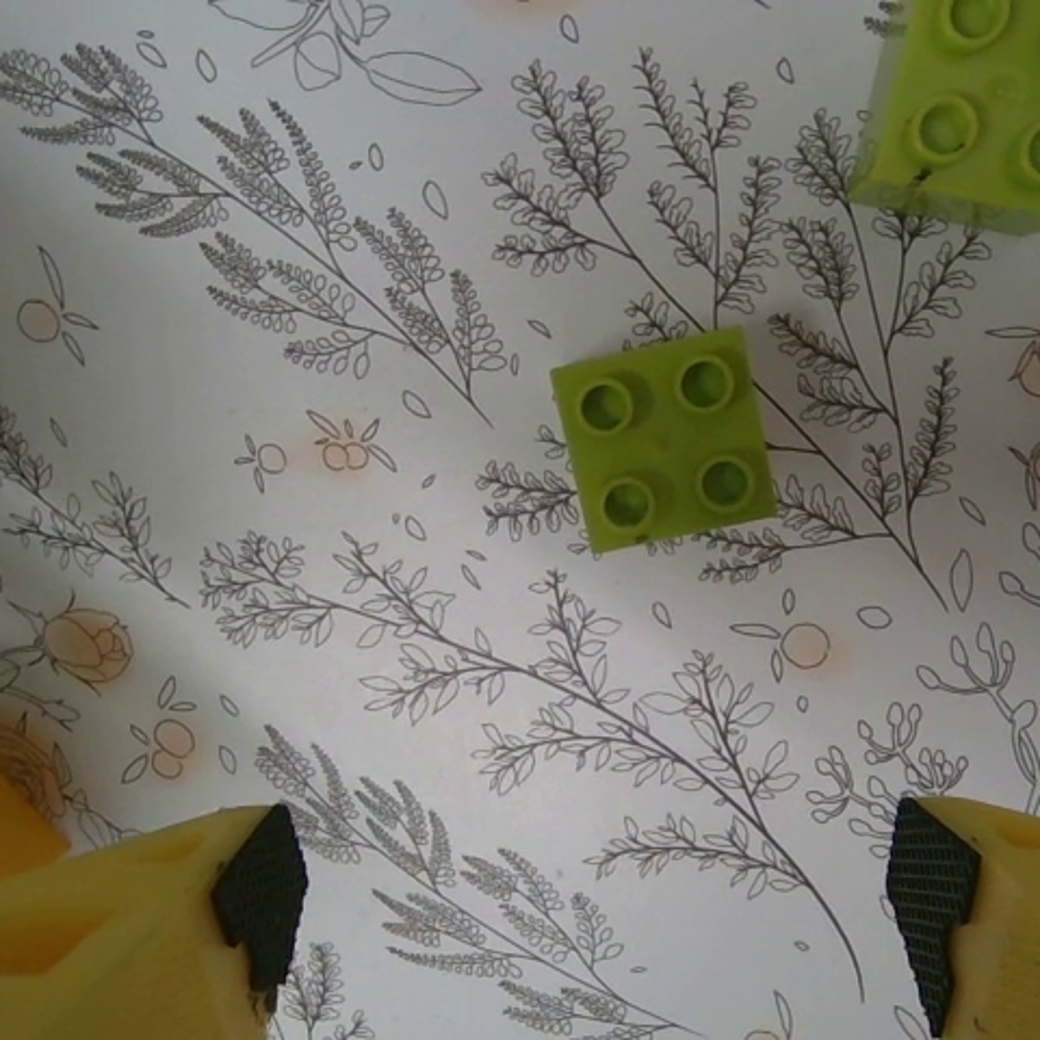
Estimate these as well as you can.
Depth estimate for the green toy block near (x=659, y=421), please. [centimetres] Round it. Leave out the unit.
14
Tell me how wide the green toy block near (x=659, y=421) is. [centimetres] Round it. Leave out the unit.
3
